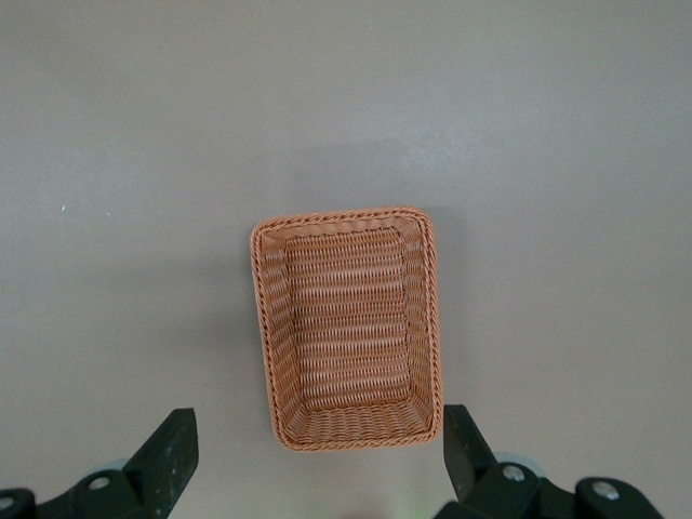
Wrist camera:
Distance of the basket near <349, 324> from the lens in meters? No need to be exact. approximately 0.63 m
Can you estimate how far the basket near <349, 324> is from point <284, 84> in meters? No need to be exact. approximately 0.36 m
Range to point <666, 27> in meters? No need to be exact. approximately 0.55 m
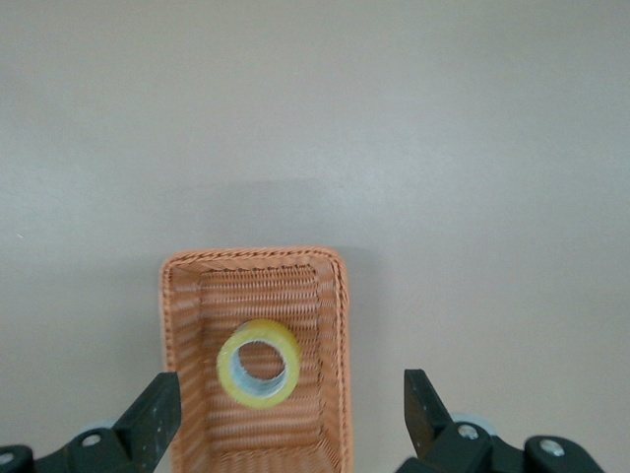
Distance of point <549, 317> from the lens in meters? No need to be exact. approximately 0.56 m
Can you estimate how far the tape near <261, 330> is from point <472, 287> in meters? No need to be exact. approximately 0.31 m
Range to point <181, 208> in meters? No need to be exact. approximately 0.55 m
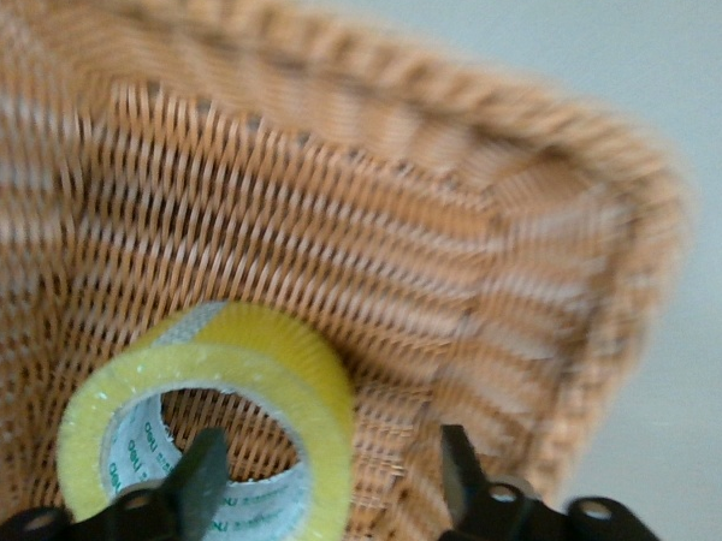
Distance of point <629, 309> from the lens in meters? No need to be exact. approximately 0.14 m
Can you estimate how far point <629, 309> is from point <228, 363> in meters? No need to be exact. approximately 0.13 m
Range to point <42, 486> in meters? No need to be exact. approximately 0.23 m
